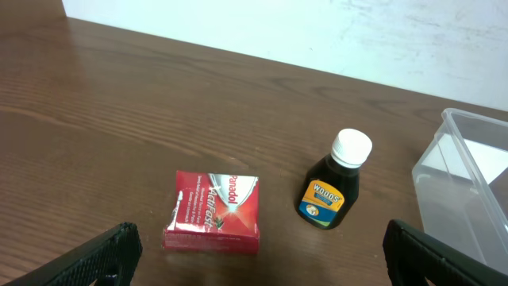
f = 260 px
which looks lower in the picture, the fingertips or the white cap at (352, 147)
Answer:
the fingertips
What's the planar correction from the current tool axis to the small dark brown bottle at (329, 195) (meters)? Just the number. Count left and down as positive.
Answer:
(-0.070, 0.080)
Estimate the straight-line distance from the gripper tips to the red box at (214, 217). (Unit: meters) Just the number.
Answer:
0.147
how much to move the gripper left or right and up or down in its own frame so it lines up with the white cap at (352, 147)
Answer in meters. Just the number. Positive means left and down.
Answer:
(-0.081, 0.025)
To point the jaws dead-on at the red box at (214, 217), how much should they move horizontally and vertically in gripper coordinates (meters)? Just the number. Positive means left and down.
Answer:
(0.037, 0.090)
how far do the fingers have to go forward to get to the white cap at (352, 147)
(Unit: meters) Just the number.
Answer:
0.121
